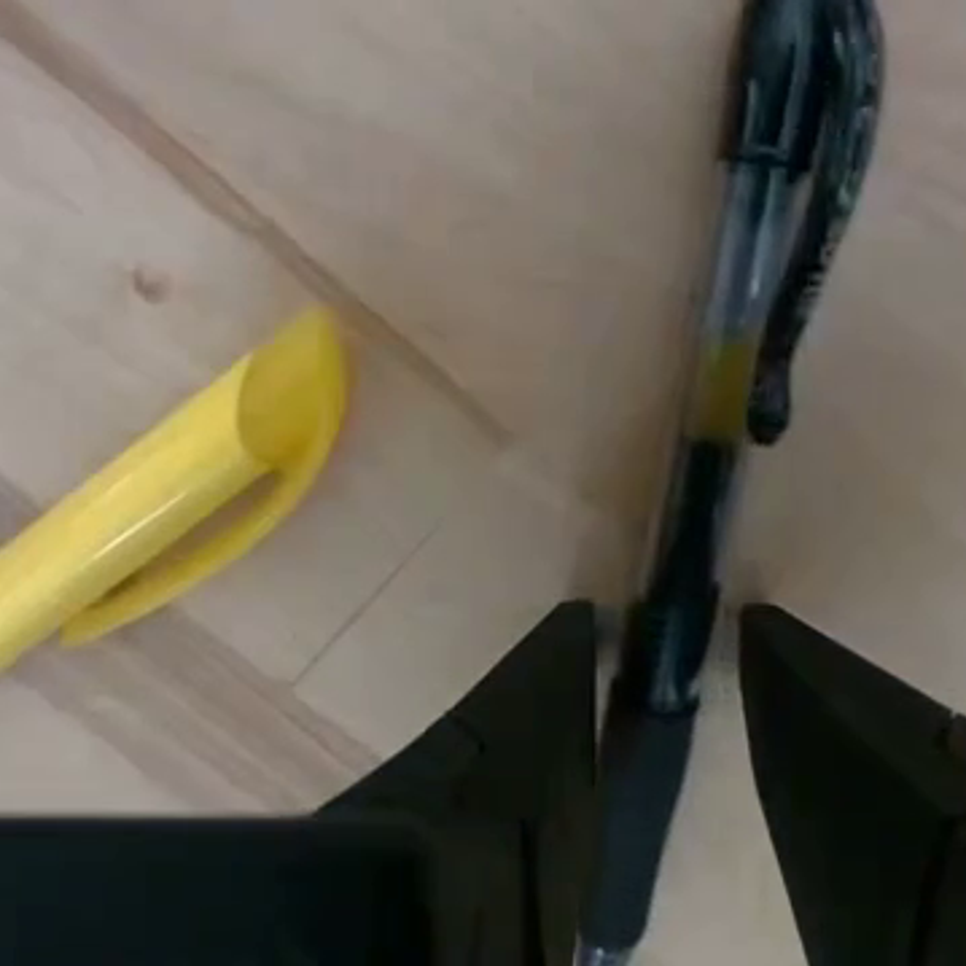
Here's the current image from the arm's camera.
If the yellow pen @ <36, 606> shifted slightly right in the frame, would the horizontal distance between the yellow pen @ <36, 606> and the black pen @ <725, 429> shrink?
Answer:
Yes
Which sideways error, left or right from the camera's view, does the yellow pen @ <36, 606> have when the gripper is the reference?
Answer:
Left
If the camera pans steadily, which direction, right or left, keeps the black pen @ <725, 429> in view the longest?
Answer:
Right
Suppose a haze effect is added that grows stronger toward the bottom of the picture; which of the black pen @ <725, 429> or the yellow pen @ <36, 606> looks hazier?
Answer:
The yellow pen
